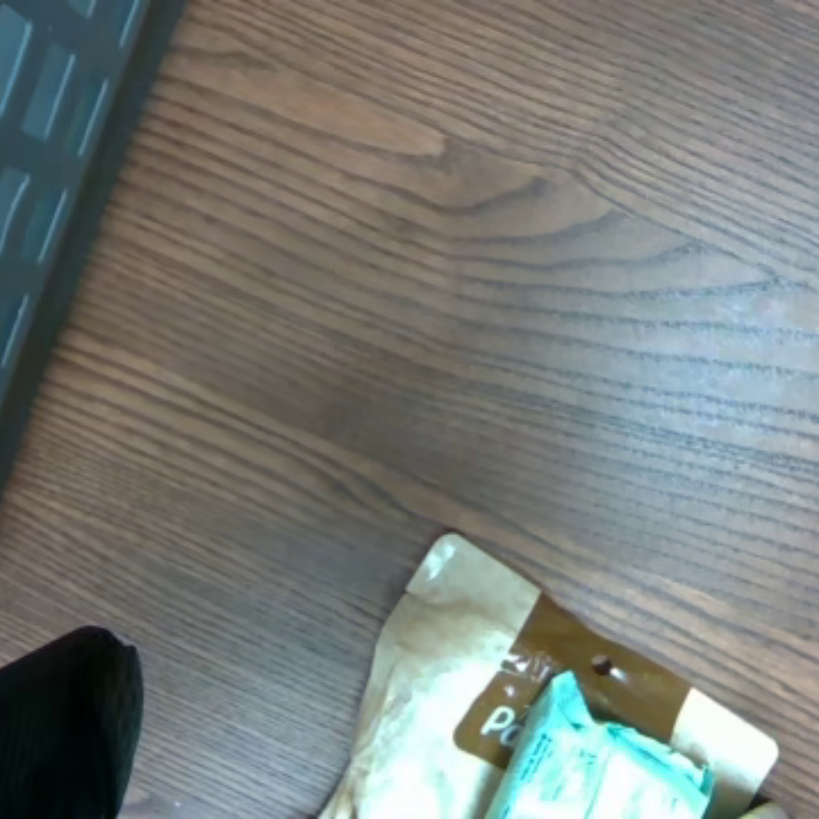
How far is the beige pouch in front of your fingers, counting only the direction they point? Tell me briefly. 133 mm more.
